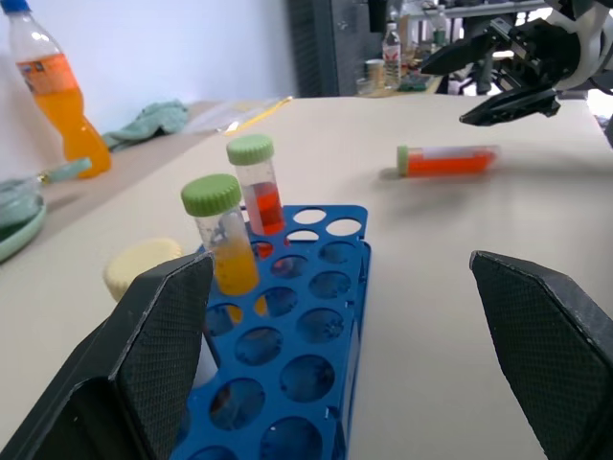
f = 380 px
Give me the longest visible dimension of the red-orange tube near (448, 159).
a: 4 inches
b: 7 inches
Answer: a: 4 inches
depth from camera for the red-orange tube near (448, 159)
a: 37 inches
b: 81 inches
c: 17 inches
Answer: c: 17 inches
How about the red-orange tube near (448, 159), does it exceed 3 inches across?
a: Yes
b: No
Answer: b: No
